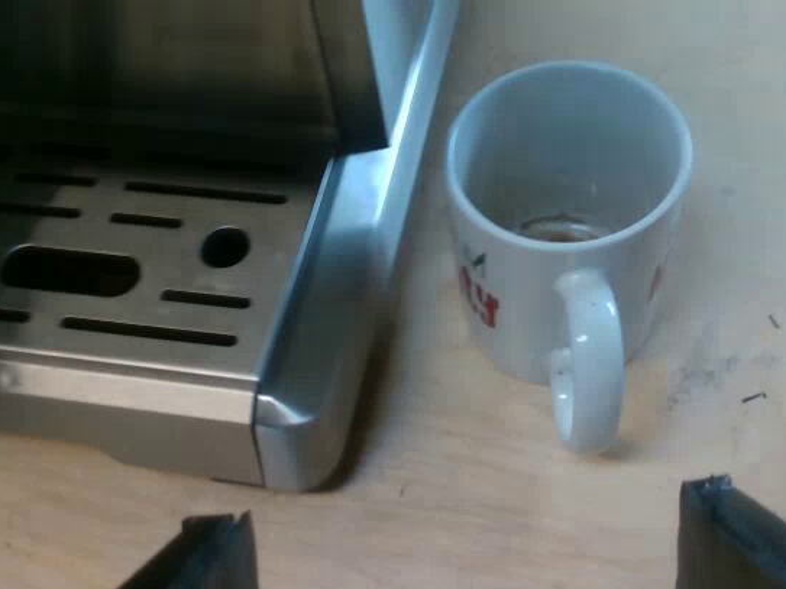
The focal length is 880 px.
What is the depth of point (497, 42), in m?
0.46
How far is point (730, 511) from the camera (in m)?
0.10
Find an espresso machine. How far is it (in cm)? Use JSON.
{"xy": [196, 167], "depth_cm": 35.9}
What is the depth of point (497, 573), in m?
0.33
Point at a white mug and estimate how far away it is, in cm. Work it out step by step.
Pixel: (569, 151)
Opposite edges: (515, 374), (593, 63)
Size in pixels = √((593 − 515)² + (374 − 63)²) = 321 px
Real size ≈ 12.1 cm
Distance = focal length × real size / size in pixels = 880 × 12.1 / 321 = 33.2 cm
